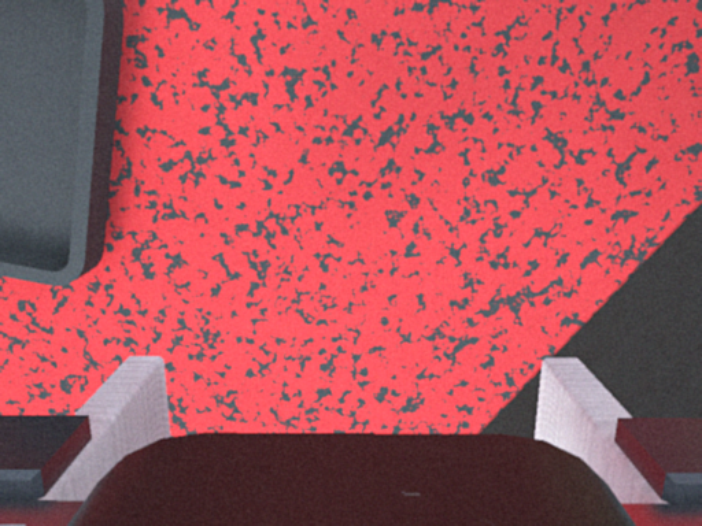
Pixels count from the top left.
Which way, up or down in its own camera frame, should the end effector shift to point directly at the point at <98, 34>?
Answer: Looks like up.
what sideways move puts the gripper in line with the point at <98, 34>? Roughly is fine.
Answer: Something like 7 cm left.
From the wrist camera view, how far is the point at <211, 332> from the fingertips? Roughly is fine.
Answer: About 8 cm.
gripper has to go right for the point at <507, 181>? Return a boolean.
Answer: True
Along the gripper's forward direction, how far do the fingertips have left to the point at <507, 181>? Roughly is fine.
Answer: That'd be 6 cm.
